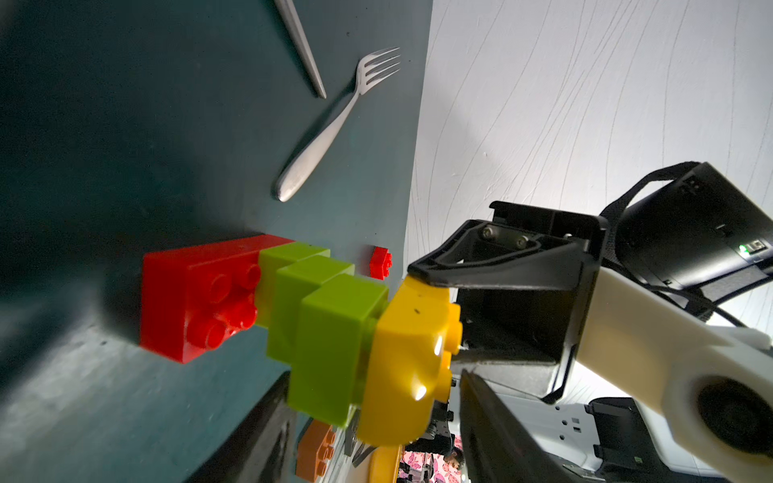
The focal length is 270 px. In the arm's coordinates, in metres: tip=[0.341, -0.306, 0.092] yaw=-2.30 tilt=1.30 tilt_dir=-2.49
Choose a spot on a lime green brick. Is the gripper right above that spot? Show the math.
Lime green brick: pixel (339, 314)
Where the gripper would land: (194, 330)
Offset right in the image ≈ -0.003 m
Offset up in the image ≈ 0.038 m
Image right, in the arm's axes = (cos(yaw), sin(yaw)) = (cos(-2.30), sin(-2.30)) = (-0.666, -0.746)
Image up, in the arm's axes = (-sin(yaw), cos(yaw)) = (0.746, -0.666)
Move = offset right × image right + offset up × image up = -0.003 × (-0.666, -0.746) + 0.038 × (0.746, -0.666) = (0.030, -0.023) m
New position = tip + move = (0.341, -0.306) + (0.030, -0.023) = (0.371, -0.329) m
Length of the move = √(0.030² + (-0.023)²) = 0.038 m
Lined up (within 0.02 m)? 0.038 ≥ 0.02, so no
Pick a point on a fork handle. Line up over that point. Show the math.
Fork handle: pixel (296, 173)
Where the gripper would land: (194, 330)
Offset right in the image ≈ 0.085 m
Offset up in the image ≈ 0.026 m
Image right, in the arm's axes = (cos(yaw), sin(yaw)) = (cos(-2.30), sin(-2.30)) = (-0.666, -0.746)
Image up, in the arm's axes = (-sin(yaw), cos(yaw)) = (0.746, -0.666)
Move = offset right × image right + offset up × image up = 0.085 × (-0.666, -0.746) + 0.026 × (0.746, -0.666) = (-0.037, -0.081) m
New position = tip + move = (0.341, -0.306) + (-0.037, -0.081) = (0.304, -0.387) m
Length of the move = √((-0.037)² + (-0.081)²) = 0.089 m
Already lined up (within 0.02 m)? 0.089 ≥ 0.02, so no
